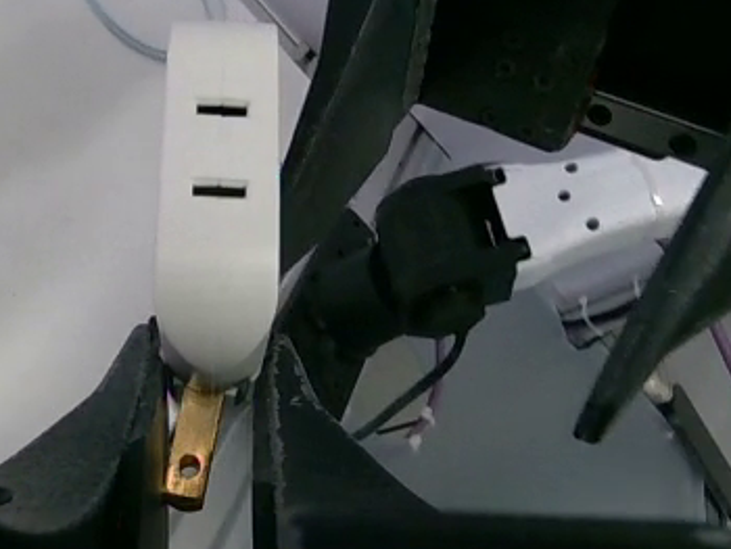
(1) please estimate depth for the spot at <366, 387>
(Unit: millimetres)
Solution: around 578 mm
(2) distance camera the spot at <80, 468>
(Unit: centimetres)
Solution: around 8.1 cm
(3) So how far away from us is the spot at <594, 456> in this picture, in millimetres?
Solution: around 781 mm
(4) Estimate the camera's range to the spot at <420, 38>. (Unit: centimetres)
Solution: around 19.2 cm
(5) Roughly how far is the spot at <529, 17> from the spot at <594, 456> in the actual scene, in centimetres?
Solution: around 65.5 cm
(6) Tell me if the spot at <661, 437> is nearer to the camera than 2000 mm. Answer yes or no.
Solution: yes
